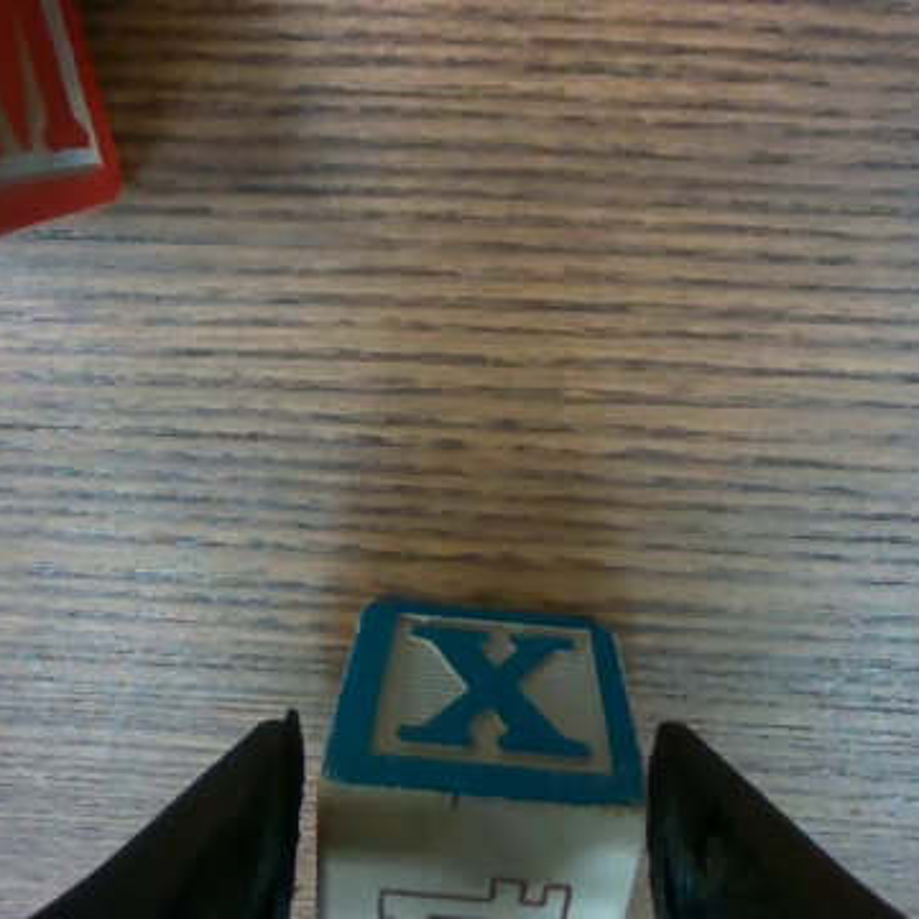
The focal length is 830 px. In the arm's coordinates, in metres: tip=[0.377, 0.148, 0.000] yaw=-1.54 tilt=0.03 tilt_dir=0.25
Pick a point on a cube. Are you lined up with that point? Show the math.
Cube: at (478, 795)
Where the gripper would land: (472, 761)
Error right in the picture ≈ 0.000 m
Error up in the picture ≈ 0.012 m (measured parallel to the ground, though from here the point appears below the landing spot)
Picture right, in the arm's axes = (cos(yaw), sin(yaw)) = (cos(-1.54), sin(-1.54)) = (0.031, -1.000)
Picture up, in the arm's axes = (-sin(yaw), cos(yaw)) = (1.000, 0.031)
Move = error right × picture right + error up × picture up = 0.000 × (0.031, -1.000) + 0.012 × (1.000, 0.031) = (0.012, 0.000) m
Target = tip + move = (0.377, 0.148) + (0.012, 0.000) = (0.389, 0.148) m
Distance to move = √(0.012² + 0.000²) = 0.012 m
Lined up (within 0.02 m)? 0.012 < 0.02, so yes
